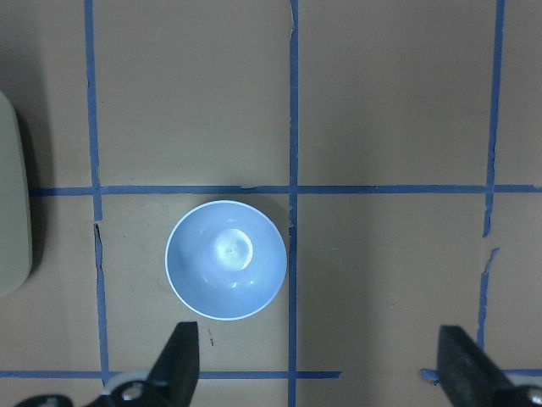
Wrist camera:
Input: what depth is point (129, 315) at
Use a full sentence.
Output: From the look of it, point (129, 315) is 20.0 inches from the camera.
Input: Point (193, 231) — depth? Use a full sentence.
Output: The camera's distance to point (193, 231) comes out to 18.6 inches.
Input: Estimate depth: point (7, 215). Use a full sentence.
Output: The distance from the camera to point (7, 215) is 18.2 inches.
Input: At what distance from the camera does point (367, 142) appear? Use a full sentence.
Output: The camera is separated from point (367, 142) by 18.9 inches.
